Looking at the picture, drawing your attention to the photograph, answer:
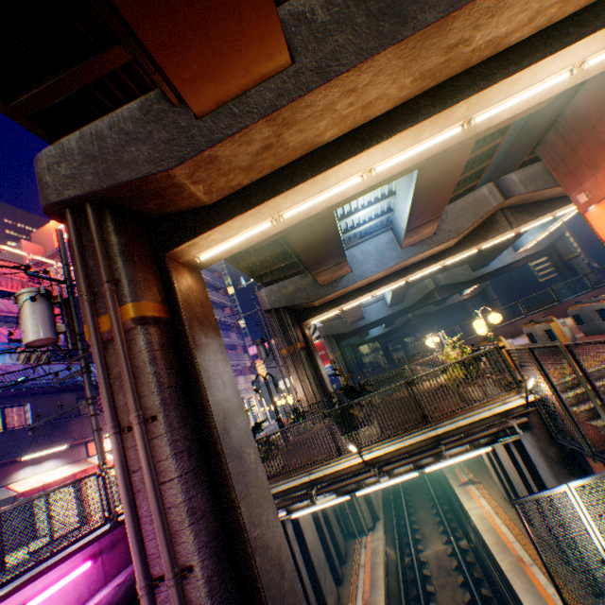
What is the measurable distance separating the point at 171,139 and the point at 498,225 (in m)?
19.7

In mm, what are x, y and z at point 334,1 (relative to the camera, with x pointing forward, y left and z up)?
(5758, -603, 5731)

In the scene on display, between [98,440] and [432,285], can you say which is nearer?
[98,440]

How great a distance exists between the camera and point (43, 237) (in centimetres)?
3819

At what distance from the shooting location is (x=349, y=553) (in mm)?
15367

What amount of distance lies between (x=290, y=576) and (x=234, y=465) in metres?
2.72

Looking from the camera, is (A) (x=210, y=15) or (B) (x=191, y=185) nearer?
(A) (x=210, y=15)

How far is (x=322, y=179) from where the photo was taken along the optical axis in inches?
274

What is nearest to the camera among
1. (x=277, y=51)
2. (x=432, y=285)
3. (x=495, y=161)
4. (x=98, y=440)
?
(x=277, y=51)

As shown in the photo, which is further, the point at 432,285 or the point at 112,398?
the point at 432,285

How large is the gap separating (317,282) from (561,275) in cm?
3643

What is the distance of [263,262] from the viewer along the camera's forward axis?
17453 mm

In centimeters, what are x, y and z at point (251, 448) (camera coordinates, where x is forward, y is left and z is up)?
(719, 120, -347)

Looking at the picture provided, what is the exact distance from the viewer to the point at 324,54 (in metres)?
5.59

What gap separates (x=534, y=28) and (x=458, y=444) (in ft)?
31.3

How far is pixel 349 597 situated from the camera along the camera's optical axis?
40.4ft

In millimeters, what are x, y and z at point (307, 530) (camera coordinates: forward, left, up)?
(12422, -214, -9375)

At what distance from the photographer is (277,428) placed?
29438 millimetres

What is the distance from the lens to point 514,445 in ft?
31.7

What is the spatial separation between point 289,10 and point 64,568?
11283 millimetres

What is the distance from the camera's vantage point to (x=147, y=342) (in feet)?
20.1

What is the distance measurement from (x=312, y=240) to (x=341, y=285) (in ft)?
21.5

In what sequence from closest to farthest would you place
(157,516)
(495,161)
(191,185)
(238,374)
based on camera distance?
1. (157,516)
2. (191,185)
3. (495,161)
4. (238,374)
